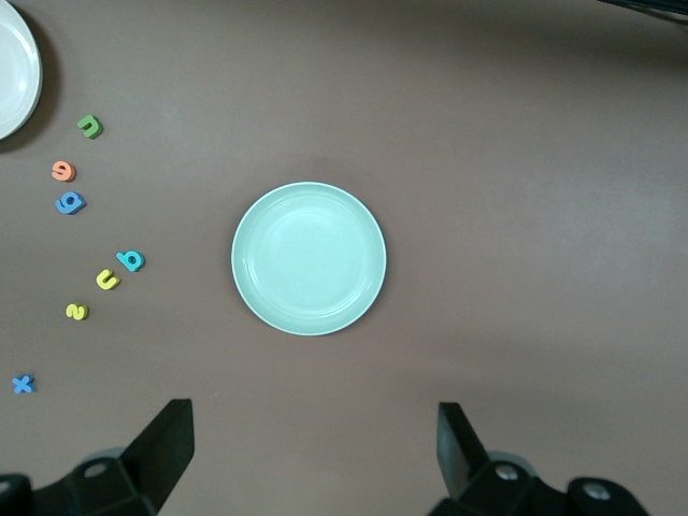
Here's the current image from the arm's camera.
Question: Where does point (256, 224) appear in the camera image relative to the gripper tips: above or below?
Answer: Point (256, 224) appears above the gripper tips in the camera image.

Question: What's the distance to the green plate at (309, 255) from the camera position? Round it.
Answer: Around 55 centimetres.

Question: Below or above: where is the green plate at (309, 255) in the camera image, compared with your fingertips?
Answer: In the camera image, the green plate at (309, 255) is above the fingertips.

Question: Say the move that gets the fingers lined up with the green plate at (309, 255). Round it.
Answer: Just 4 centimetres left and 2 centimetres up.

